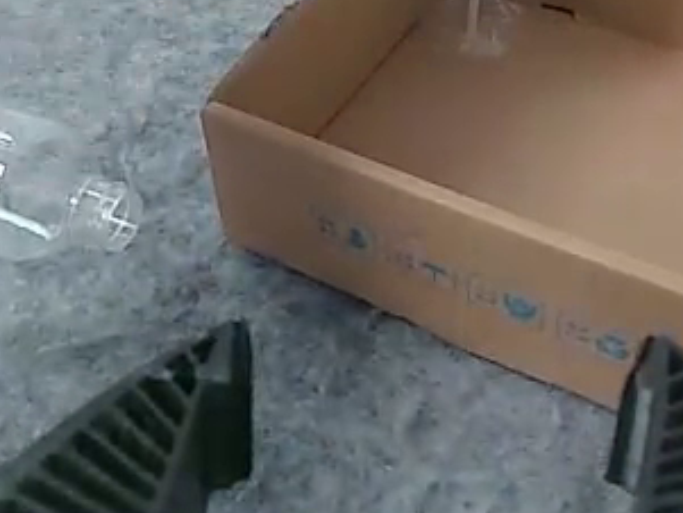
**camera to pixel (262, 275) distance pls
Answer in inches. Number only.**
13.2

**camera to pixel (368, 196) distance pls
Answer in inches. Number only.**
11.5

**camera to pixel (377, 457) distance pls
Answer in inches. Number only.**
11.5

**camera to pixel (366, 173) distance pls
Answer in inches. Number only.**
11.4

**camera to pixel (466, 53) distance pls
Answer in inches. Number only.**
16.3

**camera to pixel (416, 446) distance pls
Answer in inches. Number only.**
11.5

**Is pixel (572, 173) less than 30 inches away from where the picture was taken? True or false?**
true

